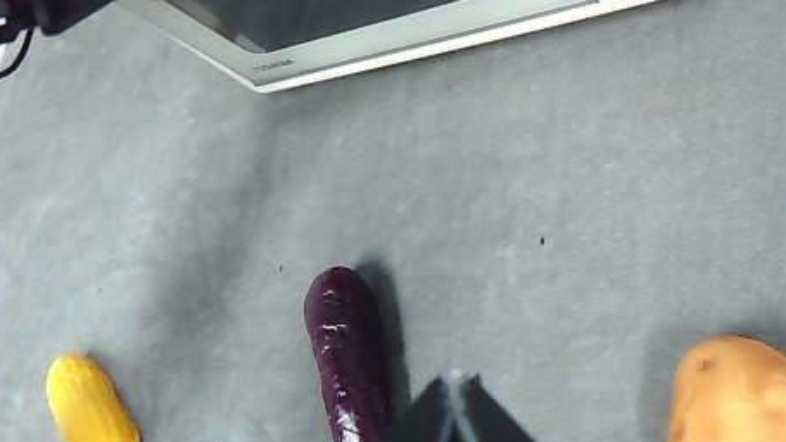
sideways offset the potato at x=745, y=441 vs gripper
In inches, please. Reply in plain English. Best guess: 4.6 inches right.
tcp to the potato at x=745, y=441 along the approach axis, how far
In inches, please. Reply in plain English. 6.1 inches ahead.
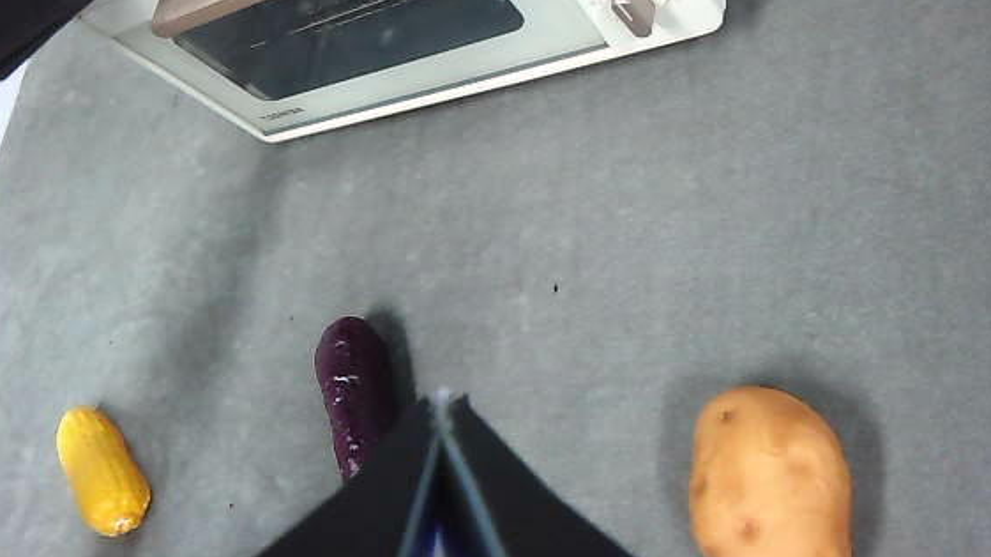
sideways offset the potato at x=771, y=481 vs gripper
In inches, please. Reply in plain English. Best guess: 5.1 inches right.
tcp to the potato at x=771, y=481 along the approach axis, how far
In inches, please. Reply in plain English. 6.0 inches ahead.
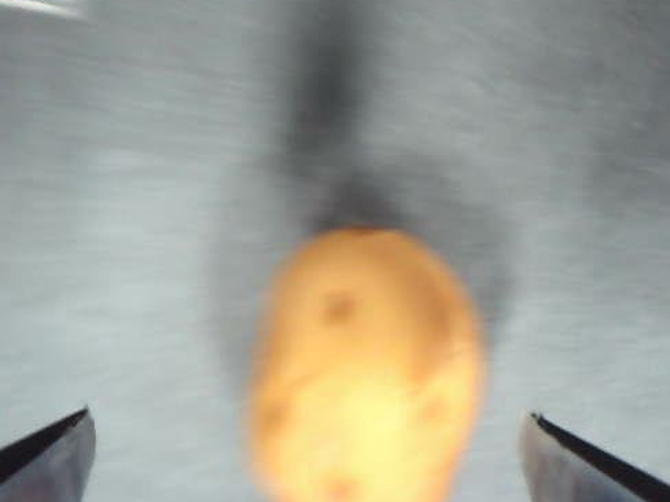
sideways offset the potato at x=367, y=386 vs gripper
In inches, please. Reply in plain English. Best guess: 0.5 inches right.
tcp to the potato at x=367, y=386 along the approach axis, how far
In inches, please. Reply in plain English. 1.0 inches ahead.
